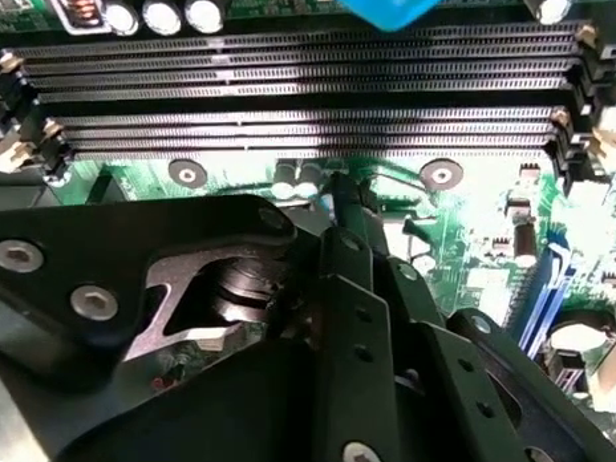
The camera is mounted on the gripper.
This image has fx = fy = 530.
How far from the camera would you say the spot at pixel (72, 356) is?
7.0 centimetres.
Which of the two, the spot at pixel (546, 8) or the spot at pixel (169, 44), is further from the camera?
The spot at pixel (169, 44).
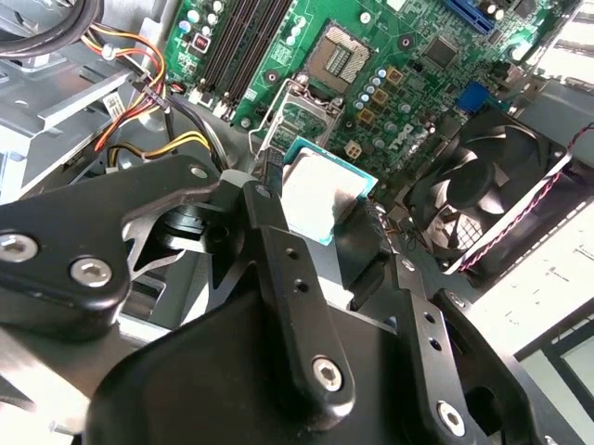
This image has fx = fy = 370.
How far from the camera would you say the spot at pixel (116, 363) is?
6.3 centimetres.
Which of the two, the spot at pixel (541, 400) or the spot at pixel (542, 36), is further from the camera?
The spot at pixel (542, 36).
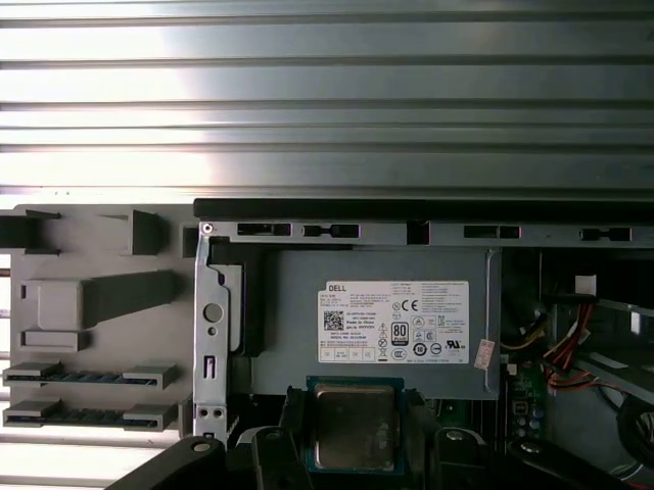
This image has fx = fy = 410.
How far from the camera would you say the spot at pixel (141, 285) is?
31.3 centimetres.
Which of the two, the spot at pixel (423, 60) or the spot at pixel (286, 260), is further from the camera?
The spot at pixel (423, 60).
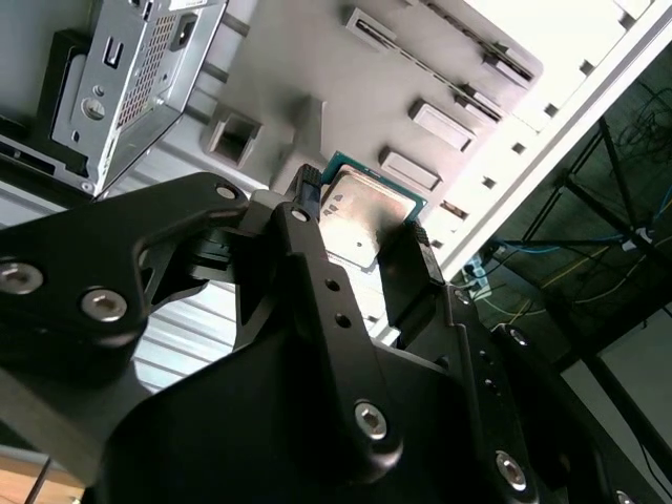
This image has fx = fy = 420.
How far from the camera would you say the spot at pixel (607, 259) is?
148.1 centimetres.
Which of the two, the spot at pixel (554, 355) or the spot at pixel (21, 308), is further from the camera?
The spot at pixel (554, 355).
